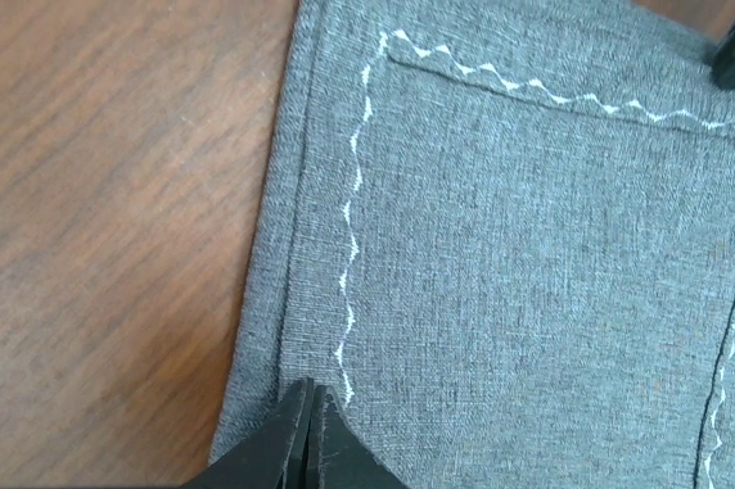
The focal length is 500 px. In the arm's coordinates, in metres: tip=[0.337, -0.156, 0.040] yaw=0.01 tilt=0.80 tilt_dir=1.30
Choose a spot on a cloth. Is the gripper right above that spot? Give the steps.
Cloth: at (497, 253)
Going straight down, the gripper lands at: (299, 379)
Offset right in the image ≈ 0.075 m
Offset up in the image ≈ 0.043 m
Image right, in the arm's axes = (cos(yaw), sin(yaw)) = (cos(0.01), sin(0.01)) = (1.000, 0.010)
Image up, in the arm's axes = (-sin(yaw), cos(yaw)) = (-0.010, 1.000)
Move = offset right · image right + offset up · image up = 0.075 · (1.000, 0.010) + 0.043 · (-0.010, 1.000) = (0.075, 0.044) m
Goal = tip + move = (0.337, -0.156) + (0.075, 0.044) = (0.412, -0.112) m
Distance to move = √(0.075² + 0.044²) = 0.087 m
Lined up (within 0.02 m)? 0.087 ≥ 0.02, so no
